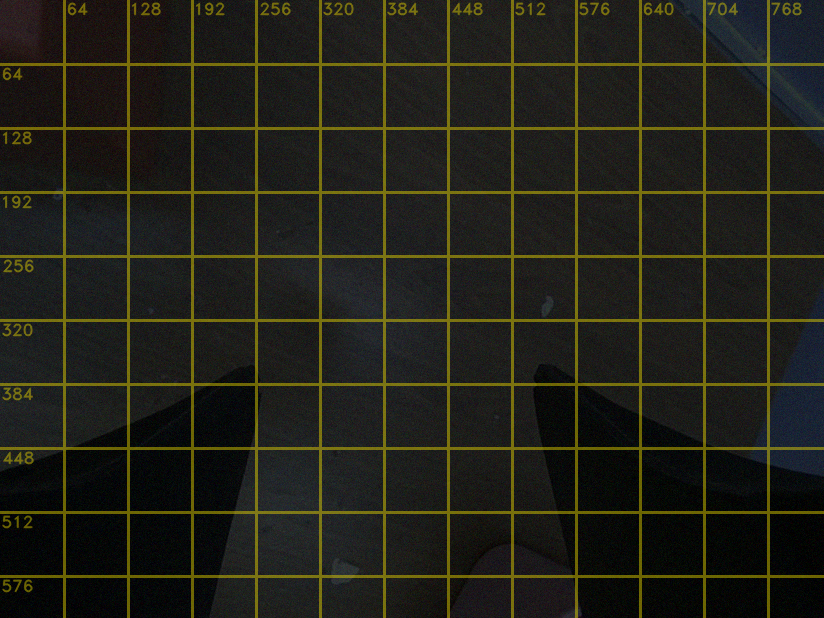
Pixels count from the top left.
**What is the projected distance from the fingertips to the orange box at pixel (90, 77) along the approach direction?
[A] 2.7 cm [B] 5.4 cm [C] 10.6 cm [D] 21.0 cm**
B

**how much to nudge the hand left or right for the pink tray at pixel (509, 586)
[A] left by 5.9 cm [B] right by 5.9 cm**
B

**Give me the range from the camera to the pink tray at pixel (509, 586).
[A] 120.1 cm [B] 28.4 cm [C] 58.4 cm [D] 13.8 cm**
B

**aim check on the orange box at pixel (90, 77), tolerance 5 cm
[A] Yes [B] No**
B

